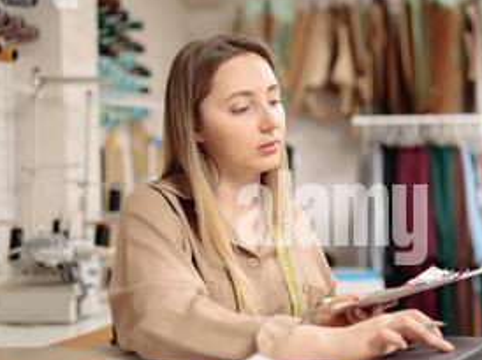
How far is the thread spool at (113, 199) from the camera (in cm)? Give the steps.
Edges: (115, 186), (113, 212)
Real span ≈ 7.3 cm
Span in the image = sqrt((115 - 113)^2 + (212 - 186)^2) = 26 px
Focal length ≈ 710 px
Distance from the camera = focal length * real span / span in the image = 710 * 7.3 / 26 = 199.3 cm
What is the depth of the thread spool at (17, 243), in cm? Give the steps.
Edges: (17, 226), (14, 260)
Real span ≈ 7.9 cm
Span in the image = sqrt((17 - 14)^2 + (260 - 226)^2) = 34 px
Distance from the camera = focal length * real span / span in the image = 710 * 7.9 / 34 = 165.0 cm
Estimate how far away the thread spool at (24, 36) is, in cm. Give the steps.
Edges: (11, 40), (40, 32)
Real span ≈ 7.5 cm
Span in the image = sqrt((40 - 11)^2 + (40 - 32)^2) = 30 px
Distance from the camera = focal length * real span / span in the image = 710 * 7.5 / 30 = 177.5 cm
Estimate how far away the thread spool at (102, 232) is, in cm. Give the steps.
Edges: (102, 221), (101, 246)
Real span ≈ 6.2 cm
Span in the image = sqrt((102 - 101)^2 + (246 - 221)^2) = 25 px
Distance from the camera = focal length * real span / span in the image = 710 * 6.2 / 25 = 176.1 cm
